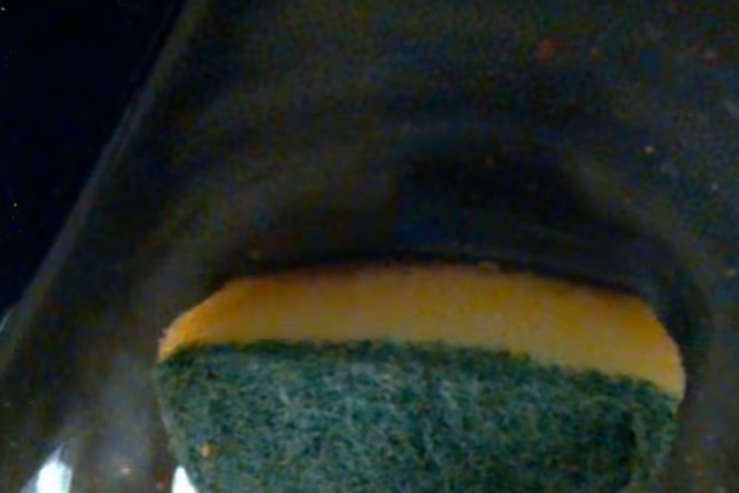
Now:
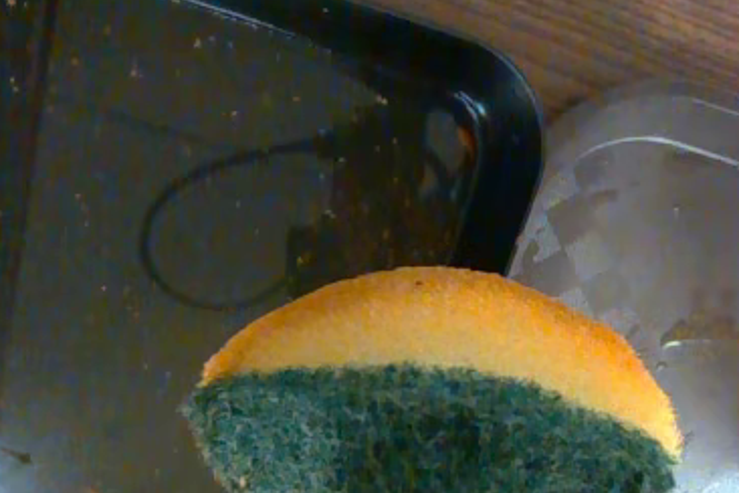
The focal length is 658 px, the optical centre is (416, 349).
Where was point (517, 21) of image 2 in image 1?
out of view
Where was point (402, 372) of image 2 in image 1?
moved
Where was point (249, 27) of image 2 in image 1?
out of view
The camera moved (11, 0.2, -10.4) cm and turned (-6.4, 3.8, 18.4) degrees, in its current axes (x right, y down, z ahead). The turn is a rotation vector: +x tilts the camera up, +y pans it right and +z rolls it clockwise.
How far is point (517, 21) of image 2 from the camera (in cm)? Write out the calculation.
Match in image 1: out of view, so can't triangulate
Depth by eye ~ 18.5 cm
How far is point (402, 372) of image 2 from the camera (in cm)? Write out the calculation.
Match in image 1: it moved, so can't triangulate
Depth by eye ~ 6.9 cm
